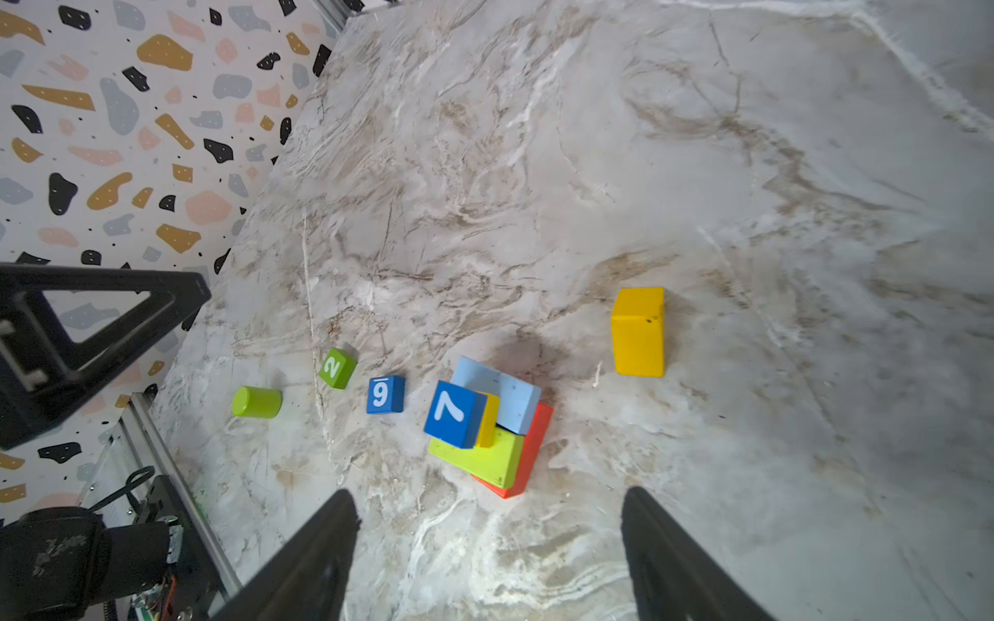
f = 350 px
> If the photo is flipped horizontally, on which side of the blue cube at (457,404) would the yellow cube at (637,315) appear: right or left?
Left
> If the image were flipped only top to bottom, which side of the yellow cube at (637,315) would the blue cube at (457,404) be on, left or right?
Left
